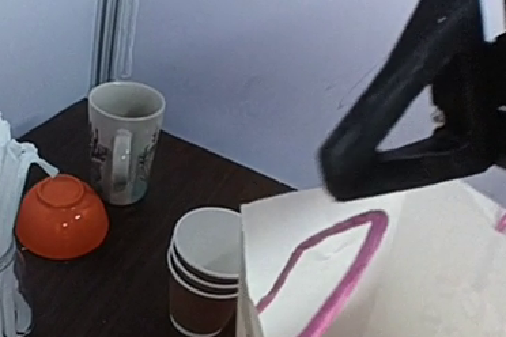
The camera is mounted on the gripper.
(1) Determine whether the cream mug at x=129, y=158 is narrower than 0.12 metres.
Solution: yes
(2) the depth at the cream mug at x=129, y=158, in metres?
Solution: The camera is 0.53 metres from the cream mug at x=129, y=158.
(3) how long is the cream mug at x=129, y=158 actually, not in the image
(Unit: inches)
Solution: About 6 inches.
